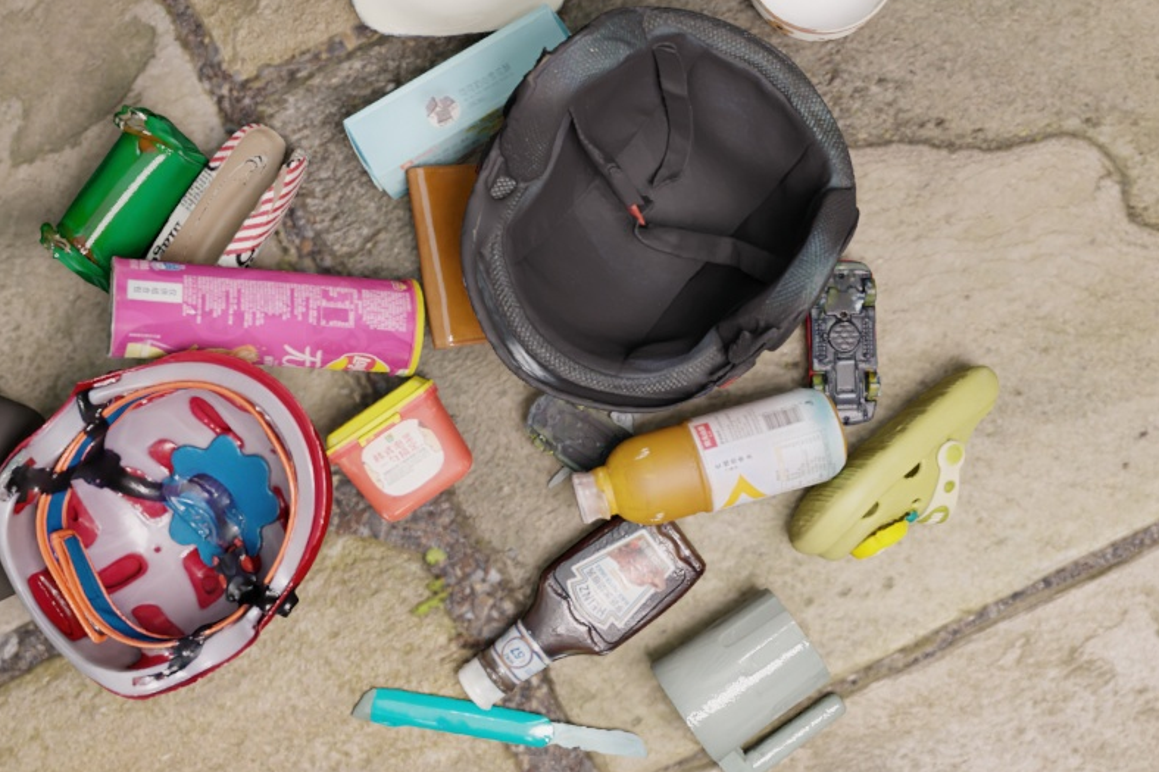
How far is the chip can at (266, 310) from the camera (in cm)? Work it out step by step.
Opposite edges: (112, 308), (425, 330)
Physical size parallel to the image plane ≈ 22.1 cm
Size in pixels = √((425 − 112)² + (330 − 308)²) = 314 px
Focal length ≈ 1350 px
Distance = focal length × physical size / size in pixels = 1350 × 22.1 / 314 = 95.0 cm
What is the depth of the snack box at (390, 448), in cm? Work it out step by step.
Opposite edges: (330, 460), (436, 386)
Physical size parallel to the image plane ≈ 9.4 cm
Size in pixels = √((436 − 330)² + (460 − 386)²) = 129 px
Distance = focal length × physical size / size in pixels = 1350 × 9.4 / 129 = 98.4 cm
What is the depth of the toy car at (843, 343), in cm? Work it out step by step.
Opposite edges: (839, 261), (846, 425)
Physical size parallel to the image plane ≈ 12.0 cm
Size in pixels = √((846 − 839)² + (425 − 261)²) = 164 px
Distance = focal length × physical size / size in pixels = 1350 × 12.0 / 164 = 98.8 cm
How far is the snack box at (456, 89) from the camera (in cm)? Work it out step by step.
Opposite edges: (356, 156), (568, 31)
Physical size parallel to the image plane ≈ 18.0 cm
Size in pixels = √((568 − 356)² + (156 − 31)²) = 246 px
Distance = focal length × physical size / size in pixels = 1350 × 18.0 / 246 = 98.8 cm
